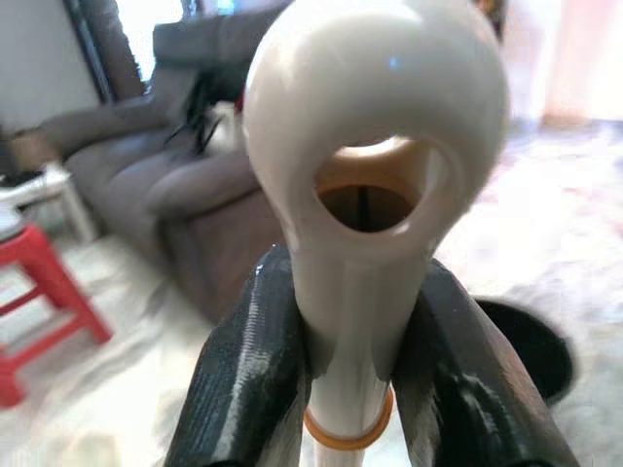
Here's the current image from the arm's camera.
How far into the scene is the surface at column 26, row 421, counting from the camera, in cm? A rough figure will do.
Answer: ~102 centimeters.
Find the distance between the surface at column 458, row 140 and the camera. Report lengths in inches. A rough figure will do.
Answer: ~2 inches.
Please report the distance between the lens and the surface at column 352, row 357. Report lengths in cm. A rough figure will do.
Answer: ~7 centimeters.
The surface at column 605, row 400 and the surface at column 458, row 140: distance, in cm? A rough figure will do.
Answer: ~116 centimeters.
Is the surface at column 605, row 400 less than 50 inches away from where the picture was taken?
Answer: Yep.
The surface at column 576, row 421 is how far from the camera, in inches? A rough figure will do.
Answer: ~35 inches.
